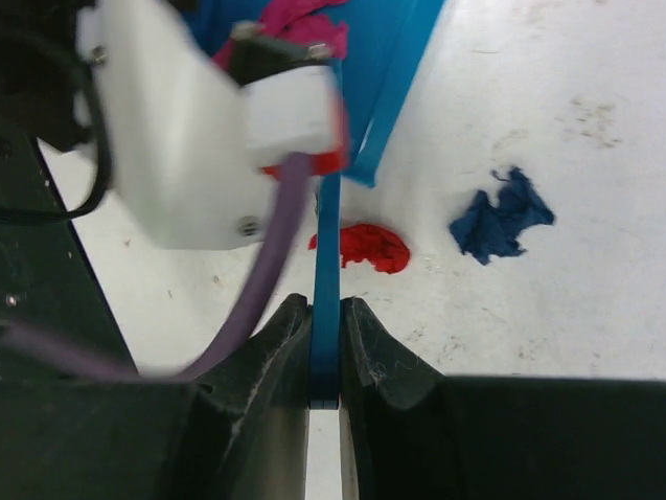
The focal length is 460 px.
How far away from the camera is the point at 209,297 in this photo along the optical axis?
347 mm

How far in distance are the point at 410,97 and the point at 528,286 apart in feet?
0.494

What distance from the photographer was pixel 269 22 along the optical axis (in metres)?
0.229

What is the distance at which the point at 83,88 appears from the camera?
0.124 m

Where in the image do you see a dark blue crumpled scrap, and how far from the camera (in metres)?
(502, 217), 0.274 metres

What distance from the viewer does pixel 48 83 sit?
130 mm

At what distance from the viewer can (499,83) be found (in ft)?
0.824

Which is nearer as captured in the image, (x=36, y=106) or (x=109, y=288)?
(x=36, y=106)

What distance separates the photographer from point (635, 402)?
3.2 cm

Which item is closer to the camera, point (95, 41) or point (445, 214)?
point (95, 41)

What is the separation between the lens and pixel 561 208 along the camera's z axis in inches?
11.01

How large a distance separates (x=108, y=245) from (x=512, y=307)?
0.298m

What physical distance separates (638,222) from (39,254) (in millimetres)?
423

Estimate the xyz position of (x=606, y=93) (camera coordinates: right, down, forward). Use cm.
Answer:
(15.0, -8.6, 24.6)

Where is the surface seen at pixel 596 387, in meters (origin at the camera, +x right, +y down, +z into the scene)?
(0.019, 0.010, 0.032)

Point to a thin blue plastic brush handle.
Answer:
(324, 260)

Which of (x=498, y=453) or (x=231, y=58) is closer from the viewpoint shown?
(x=498, y=453)

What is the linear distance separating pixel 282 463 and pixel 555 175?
10.14 inches

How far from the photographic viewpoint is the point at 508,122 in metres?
0.260
